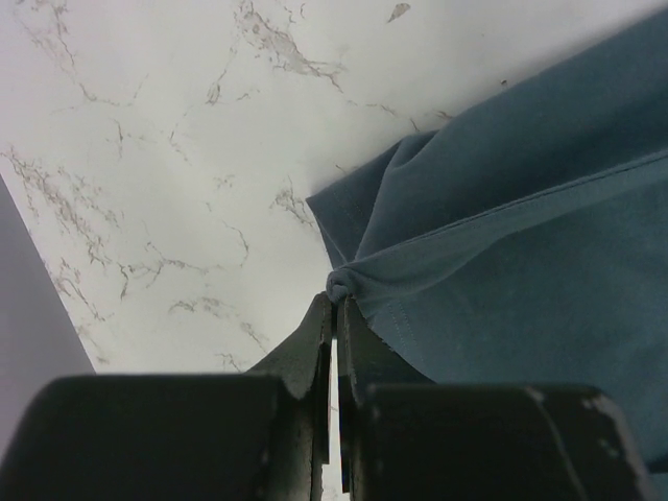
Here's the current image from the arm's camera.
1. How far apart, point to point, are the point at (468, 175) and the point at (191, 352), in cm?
approx 20.6 cm
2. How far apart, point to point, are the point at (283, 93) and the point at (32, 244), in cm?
approx 22.2 cm
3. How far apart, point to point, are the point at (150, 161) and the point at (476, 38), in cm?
approx 19.9 cm
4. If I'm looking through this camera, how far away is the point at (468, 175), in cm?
Maybe 18.1 cm.
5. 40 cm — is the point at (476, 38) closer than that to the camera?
yes
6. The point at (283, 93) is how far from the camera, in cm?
About 22.4 cm from the camera.
